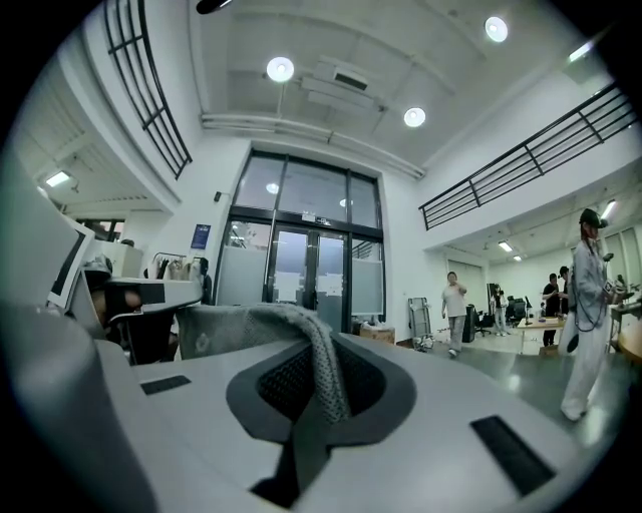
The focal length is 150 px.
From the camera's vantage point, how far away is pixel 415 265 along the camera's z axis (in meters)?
3.53

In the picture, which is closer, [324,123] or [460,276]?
[324,123]

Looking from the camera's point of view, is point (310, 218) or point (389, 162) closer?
point (310, 218)

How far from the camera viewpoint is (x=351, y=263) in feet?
10.66

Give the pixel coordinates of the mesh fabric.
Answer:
[300,337]

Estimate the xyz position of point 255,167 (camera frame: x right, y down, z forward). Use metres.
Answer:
(-1.684, -2.229, 3.194)

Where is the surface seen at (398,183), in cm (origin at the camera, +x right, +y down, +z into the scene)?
(220.8, -224.9, 400.5)

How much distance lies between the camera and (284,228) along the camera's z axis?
300.2cm

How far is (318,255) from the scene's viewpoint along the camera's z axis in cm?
310.1

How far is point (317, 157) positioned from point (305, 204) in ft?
4.92

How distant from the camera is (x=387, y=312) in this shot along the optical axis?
127.20 inches

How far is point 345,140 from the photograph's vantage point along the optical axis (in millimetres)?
3306

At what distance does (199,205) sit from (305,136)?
116.93 inches

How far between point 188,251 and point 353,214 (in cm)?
360.8

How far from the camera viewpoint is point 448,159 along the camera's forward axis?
3.05 m

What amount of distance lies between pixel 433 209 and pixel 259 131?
5.09 m

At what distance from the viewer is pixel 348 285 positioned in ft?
10.32
